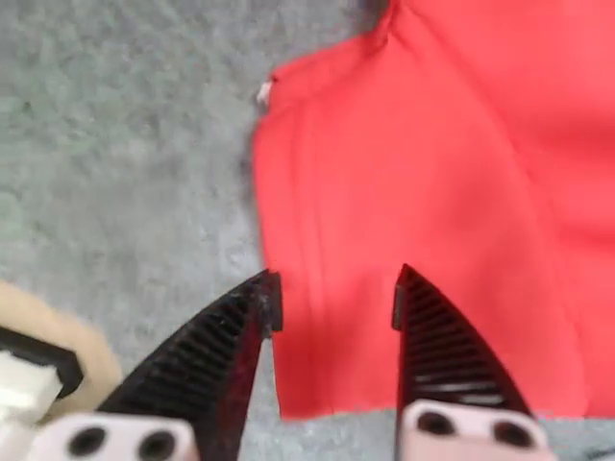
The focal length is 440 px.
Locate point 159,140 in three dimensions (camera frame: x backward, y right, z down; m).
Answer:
(-0.118, -0.039, -0.023)

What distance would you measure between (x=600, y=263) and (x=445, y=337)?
0.083 m

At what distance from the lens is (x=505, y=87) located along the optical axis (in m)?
0.124

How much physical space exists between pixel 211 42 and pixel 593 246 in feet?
0.439

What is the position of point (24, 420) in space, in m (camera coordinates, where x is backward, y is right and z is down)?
(-0.138, -0.088, 0.061)

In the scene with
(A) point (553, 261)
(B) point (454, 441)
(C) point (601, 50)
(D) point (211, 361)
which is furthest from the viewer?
(A) point (553, 261)

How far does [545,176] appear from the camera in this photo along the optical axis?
13.7cm

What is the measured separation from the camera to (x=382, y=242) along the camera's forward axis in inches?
5.63

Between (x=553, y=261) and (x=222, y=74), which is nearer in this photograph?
(x=222, y=74)

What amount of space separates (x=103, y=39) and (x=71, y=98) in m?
0.017

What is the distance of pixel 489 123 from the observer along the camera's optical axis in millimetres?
129

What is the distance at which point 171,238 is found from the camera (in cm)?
13.1

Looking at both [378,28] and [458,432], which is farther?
[378,28]

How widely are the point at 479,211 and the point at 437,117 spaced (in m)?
0.035

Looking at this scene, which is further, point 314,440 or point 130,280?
point 314,440

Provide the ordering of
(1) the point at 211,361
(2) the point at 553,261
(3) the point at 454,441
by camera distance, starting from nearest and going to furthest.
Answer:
(3) the point at 454,441 → (1) the point at 211,361 → (2) the point at 553,261

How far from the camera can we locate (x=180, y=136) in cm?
11.8

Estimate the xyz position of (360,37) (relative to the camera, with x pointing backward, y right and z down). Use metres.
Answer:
(-0.111, 0.015, -0.048)

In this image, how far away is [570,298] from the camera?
0.150 meters

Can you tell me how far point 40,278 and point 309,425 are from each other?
10.8 centimetres

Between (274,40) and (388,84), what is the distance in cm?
3.5

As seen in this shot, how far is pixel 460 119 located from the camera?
128 mm

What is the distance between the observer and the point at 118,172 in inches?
4.77
